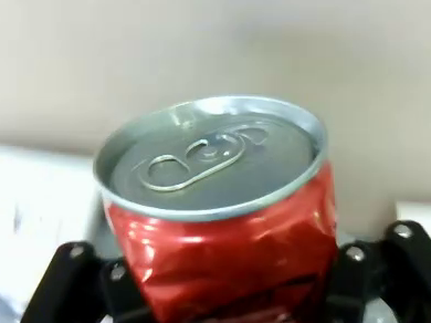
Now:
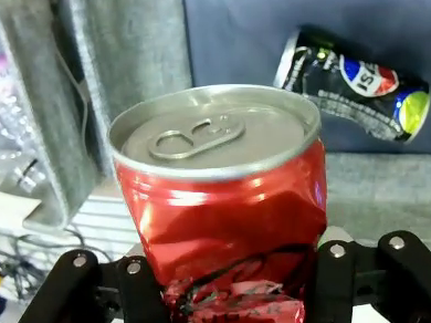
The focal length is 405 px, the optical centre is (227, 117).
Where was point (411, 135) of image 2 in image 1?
out of view
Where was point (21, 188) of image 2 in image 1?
out of view
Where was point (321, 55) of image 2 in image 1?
out of view
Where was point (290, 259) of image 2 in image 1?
on the gripper
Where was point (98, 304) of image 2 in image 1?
on the gripper
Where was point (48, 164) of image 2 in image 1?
out of view
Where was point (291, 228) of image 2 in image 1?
on the gripper
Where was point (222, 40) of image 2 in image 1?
hidden
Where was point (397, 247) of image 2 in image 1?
on the gripper
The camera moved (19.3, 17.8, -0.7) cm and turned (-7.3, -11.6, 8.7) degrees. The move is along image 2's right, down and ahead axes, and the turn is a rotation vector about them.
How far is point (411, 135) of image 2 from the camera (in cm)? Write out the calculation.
In image 1: out of view, so can't triangulate
Depth by eye ≈ 27.5 cm
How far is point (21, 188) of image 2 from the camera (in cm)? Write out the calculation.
In image 1: out of view, so can't triangulate
Depth by eye ≈ 40.1 cm
